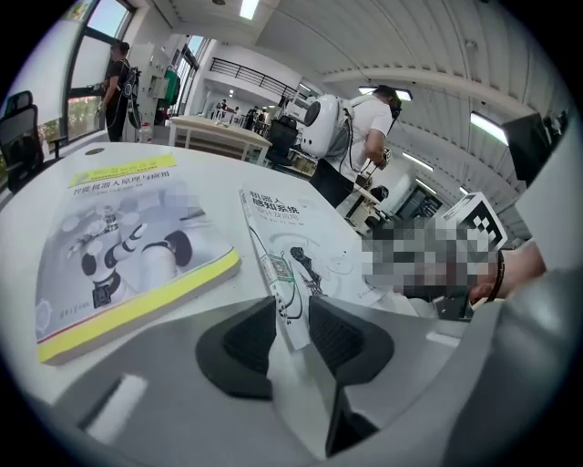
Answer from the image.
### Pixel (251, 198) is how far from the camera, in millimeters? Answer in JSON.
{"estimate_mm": 242}

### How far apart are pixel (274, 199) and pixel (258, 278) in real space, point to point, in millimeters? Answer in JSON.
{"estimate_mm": 188}

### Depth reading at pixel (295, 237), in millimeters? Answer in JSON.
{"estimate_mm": 210}

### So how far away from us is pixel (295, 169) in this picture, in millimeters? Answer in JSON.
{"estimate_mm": 3687}

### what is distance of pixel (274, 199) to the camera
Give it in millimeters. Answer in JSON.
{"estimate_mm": 282}

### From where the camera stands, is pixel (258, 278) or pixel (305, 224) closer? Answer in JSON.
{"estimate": "pixel (258, 278)"}

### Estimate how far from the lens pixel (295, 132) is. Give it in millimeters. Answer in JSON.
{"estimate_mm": 2135}

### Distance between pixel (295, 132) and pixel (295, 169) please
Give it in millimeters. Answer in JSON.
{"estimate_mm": 1554}

